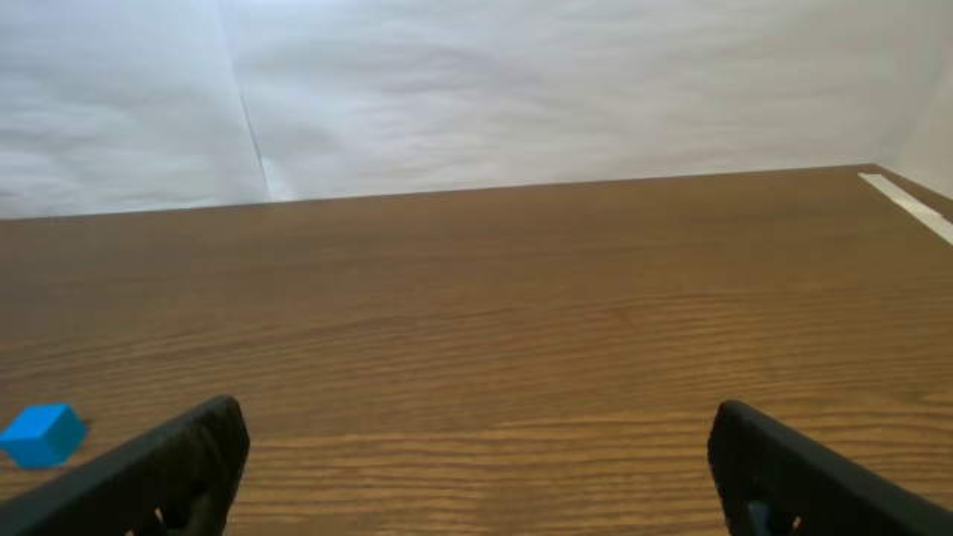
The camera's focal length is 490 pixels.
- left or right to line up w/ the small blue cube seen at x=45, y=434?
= left
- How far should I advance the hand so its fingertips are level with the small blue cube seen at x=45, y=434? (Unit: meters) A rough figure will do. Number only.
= 0.13
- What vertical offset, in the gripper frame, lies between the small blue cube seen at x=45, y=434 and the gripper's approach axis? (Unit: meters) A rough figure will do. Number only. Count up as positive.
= -0.15
